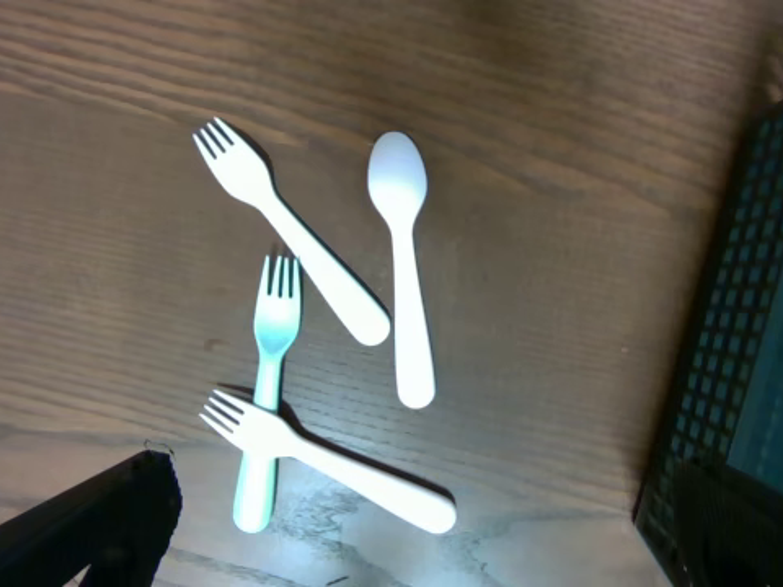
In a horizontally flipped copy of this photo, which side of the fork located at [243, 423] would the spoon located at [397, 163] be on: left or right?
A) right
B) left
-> B) left
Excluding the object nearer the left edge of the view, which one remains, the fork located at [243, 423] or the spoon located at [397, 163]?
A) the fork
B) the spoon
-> B) the spoon
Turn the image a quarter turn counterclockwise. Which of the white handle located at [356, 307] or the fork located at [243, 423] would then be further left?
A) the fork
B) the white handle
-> B) the white handle
